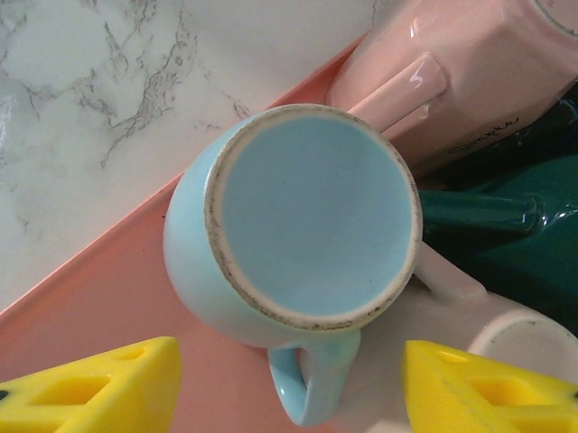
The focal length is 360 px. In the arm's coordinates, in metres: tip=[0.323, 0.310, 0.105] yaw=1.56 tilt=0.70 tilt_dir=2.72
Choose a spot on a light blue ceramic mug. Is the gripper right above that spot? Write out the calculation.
Light blue ceramic mug: at (293, 225)
Where the gripper would land: (291, 356)
Gap right in the image ≈ -0.003 m
Gap up in the image ≈ 0.033 m
Image right, in the arm's axes = (cos(yaw), sin(yaw)) = (cos(1.56), sin(1.56)) = (0.011, 1.000)
Image up, in the arm's axes = (-sin(yaw), cos(yaw)) = (-1.000, 0.011)
Move = gap right × image right + gap up × image up = -0.003 × (0.011, 1.000) + 0.033 × (-1.000, 0.011) = (-0.033, -0.003) m
Target = tip + move = (0.323, 0.310) + (-0.033, -0.003) = (0.290, 0.307) m
Distance to move = √((-0.033)² + (-0.003)²) = 0.033 m
Lined up (within 0.02 m)? 0.033 ≥ 0.02, so no
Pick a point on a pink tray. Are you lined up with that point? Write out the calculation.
Pink tray: at (111, 298)
Where the gripper would land: (291, 356)
Gap right in the image ≈ -0.057 m
Gap up in the image ≈ 0.014 m
Image right, in the arm's axes = (cos(yaw), sin(yaw)) = (cos(1.56), sin(1.56)) = (0.011, 1.000)
Image up, in the arm's axes = (-sin(yaw), cos(yaw)) = (-1.000, 0.011)
Move = gap right × image right + gap up × image up = -0.057 × (0.011, 1.000) + 0.014 × (-1.000, 0.011) = (-0.015, -0.057) m
Target = tip + move = (0.323, 0.310) + (-0.015, -0.057) = (0.308, 0.253) m
Distance to move = √((-0.015)² + (-0.057)²) = 0.059 m
Lined up (within 0.02 m)? 0.059 ≥ 0.02, so no
